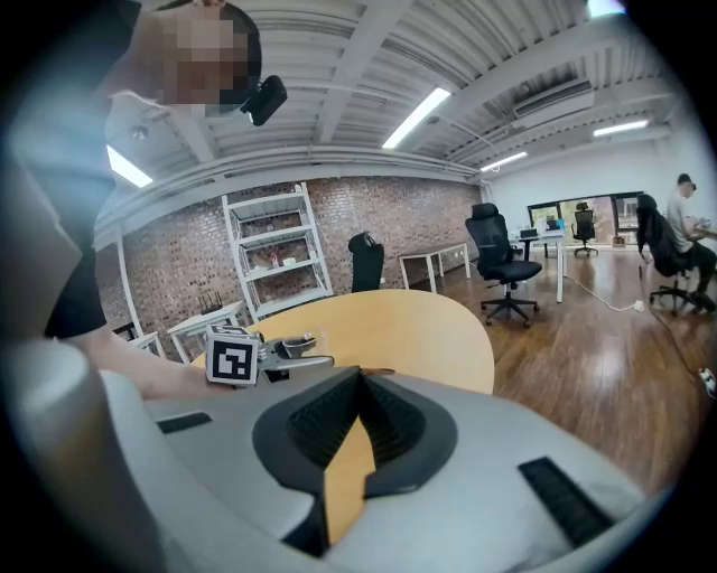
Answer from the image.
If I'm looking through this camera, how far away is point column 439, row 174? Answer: 362.1 centimetres.
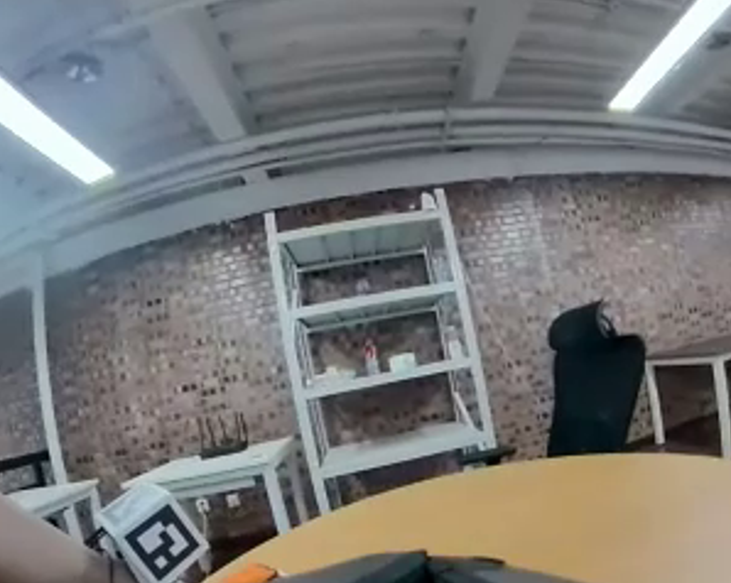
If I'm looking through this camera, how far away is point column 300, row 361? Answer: 241.1 centimetres.
